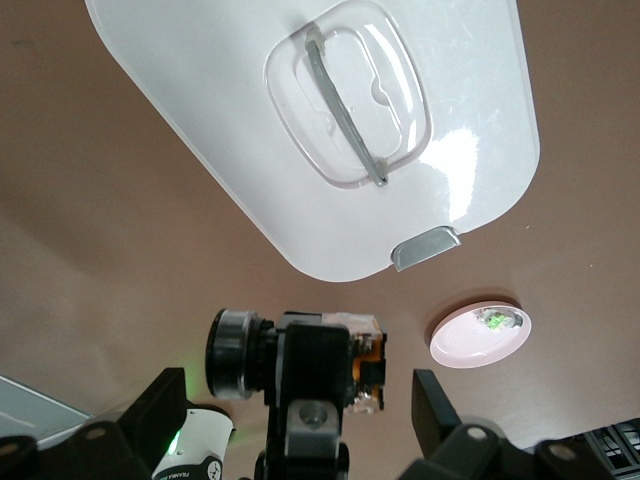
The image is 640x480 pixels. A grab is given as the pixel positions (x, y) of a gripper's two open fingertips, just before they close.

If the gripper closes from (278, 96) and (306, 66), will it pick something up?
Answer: No

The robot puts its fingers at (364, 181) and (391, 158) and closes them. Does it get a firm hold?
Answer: Yes

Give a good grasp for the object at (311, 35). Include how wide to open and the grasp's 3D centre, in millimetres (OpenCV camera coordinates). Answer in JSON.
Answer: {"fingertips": [[321, 127], [365, 104]], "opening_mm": 34, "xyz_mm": [14, -89, 269]}

